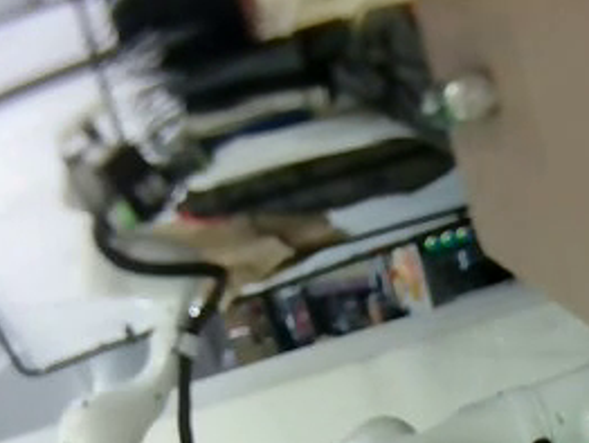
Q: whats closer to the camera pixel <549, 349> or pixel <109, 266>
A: pixel <109, 266>
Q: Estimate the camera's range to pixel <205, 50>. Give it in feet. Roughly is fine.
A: 6 feet
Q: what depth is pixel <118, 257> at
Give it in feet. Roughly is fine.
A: 3 feet
